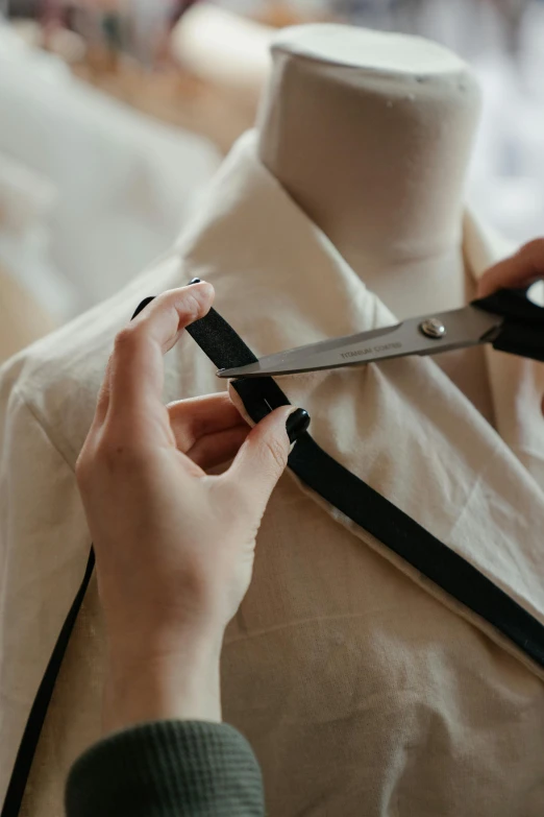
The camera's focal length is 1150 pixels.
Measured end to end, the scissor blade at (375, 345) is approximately 12.5 centimeters.
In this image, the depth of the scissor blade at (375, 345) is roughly 50.1 centimeters.
